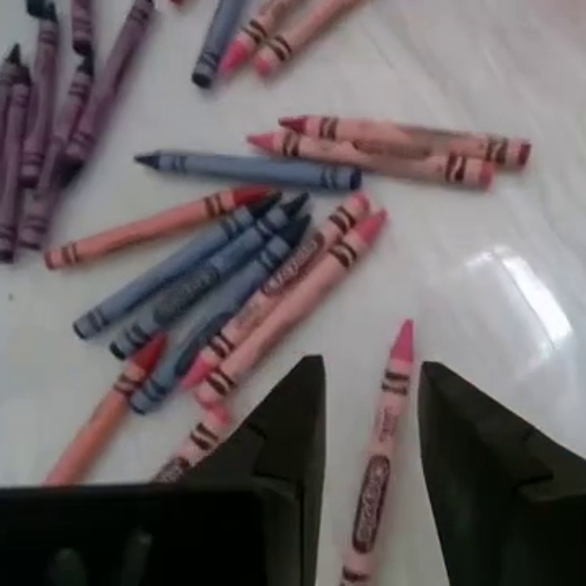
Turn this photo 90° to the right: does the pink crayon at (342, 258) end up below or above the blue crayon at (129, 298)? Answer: below
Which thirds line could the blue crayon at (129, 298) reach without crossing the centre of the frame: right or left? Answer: left
